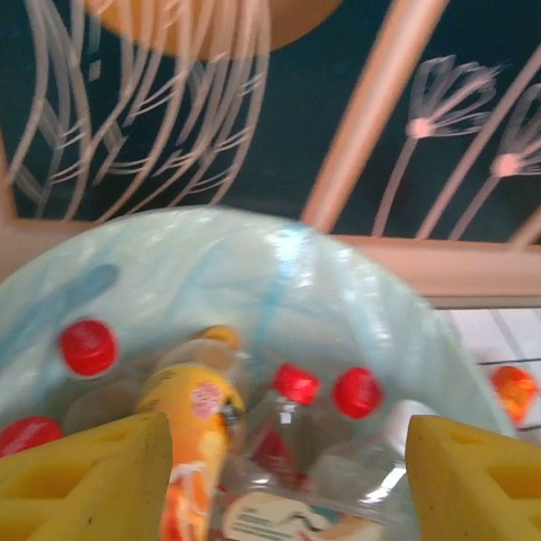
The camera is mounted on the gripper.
Operator: Which side of the red cap at (87, 343), right or left from the camera's view, can a gripper come in from sideways with no risk of bumping the orange juice bottle at (192, 389)?
Robot: left
Operator: Moving the red cap at (87, 343) which way, left or right, would make it less off-centre in the picture?
Robot: right
